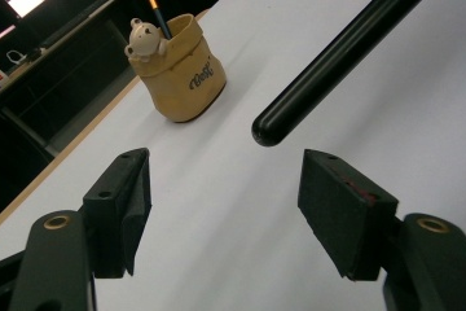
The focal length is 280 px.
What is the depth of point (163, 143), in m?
0.293
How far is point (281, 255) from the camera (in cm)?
15.1
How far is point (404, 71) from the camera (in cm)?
19.2
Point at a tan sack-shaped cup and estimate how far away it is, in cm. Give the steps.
Pixel: (176, 65)
Edges: (153, 24), (202, 111)
Apparent size = sqrt((202 - 153)^2 + (111 - 24)^2) = 100 px
Real size ≈ 9.1 cm
Distance = focal length * real size / apparent size = 280 * 9.1 / 100 = 25.5 cm
